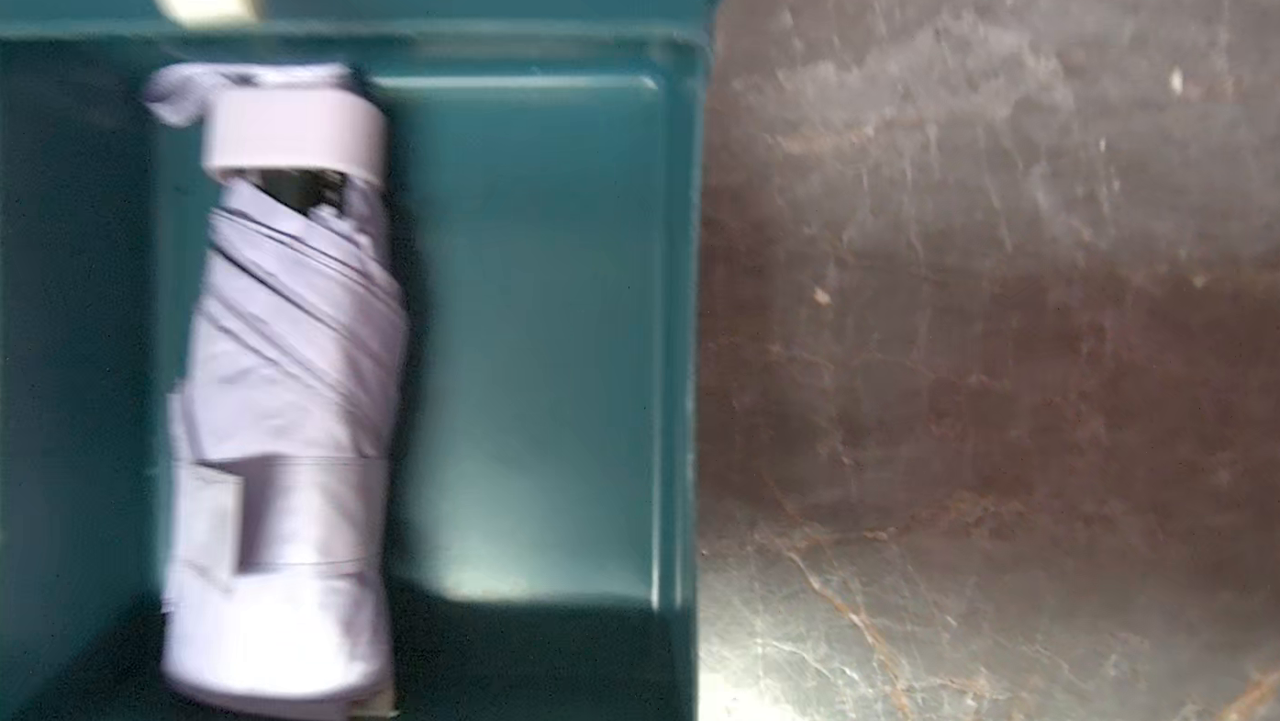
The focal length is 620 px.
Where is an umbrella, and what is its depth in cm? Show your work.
Location: (283, 397)
Edge pixels: (270, 67), (293, 717)
Span in pixels = √((293 − 270)² + (717 − 67)²) = 650 px
Physical span ≈ 17.9 cm
Depth = focal length × physical span ÷ span in pixels = 620 × 17.9 ÷ 650 = 17.1 cm
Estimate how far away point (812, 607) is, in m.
0.212
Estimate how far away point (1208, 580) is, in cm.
20.8
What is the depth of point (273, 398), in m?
0.176
